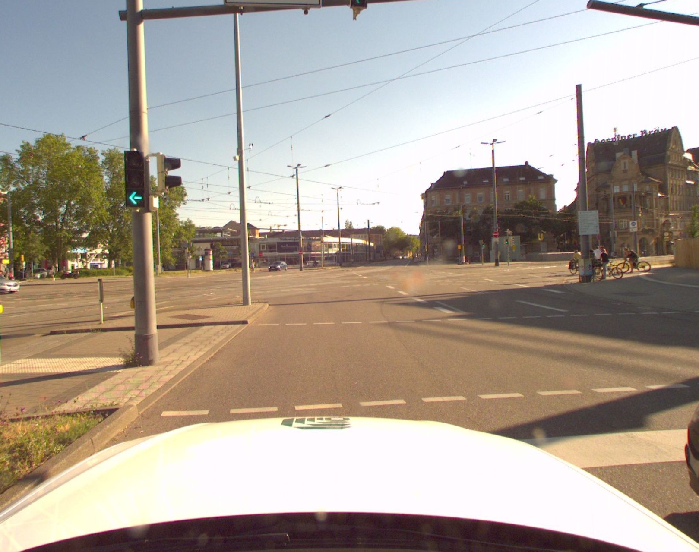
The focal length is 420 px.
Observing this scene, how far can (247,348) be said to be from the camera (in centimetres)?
734

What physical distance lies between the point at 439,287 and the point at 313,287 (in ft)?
21.6

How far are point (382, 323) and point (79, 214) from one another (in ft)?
188

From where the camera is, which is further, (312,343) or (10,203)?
(10,203)

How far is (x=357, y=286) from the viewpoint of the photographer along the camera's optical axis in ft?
74.9

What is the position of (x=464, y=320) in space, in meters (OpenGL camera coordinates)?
(2.87, -1.09, -11.01)

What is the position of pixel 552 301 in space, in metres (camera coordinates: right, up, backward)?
(7.03, -0.85, -15.49)

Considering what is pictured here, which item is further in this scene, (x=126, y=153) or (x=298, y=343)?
(x=298, y=343)

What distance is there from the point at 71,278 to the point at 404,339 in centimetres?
5214

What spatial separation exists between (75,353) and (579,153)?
25.1 metres

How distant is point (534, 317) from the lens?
1140 cm

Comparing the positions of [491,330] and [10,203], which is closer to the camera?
[491,330]

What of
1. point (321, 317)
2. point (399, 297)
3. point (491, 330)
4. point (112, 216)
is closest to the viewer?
point (491, 330)

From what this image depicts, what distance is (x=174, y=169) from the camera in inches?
244

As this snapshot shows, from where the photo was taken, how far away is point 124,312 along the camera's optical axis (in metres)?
13.3

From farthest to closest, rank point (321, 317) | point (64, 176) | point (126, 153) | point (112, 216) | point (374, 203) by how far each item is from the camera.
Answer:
point (112, 216), point (64, 176), point (374, 203), point (321, 317), point (126, 153)

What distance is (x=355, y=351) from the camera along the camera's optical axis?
23.6 ft

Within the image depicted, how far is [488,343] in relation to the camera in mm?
7940

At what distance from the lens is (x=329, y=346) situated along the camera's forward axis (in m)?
7.67

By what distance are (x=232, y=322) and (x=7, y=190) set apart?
62.1 m

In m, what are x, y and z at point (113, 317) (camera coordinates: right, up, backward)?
(-7.15, -1.22, -12.09)

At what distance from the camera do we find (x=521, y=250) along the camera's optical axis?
72.0m

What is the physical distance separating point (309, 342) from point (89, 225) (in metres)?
59.4
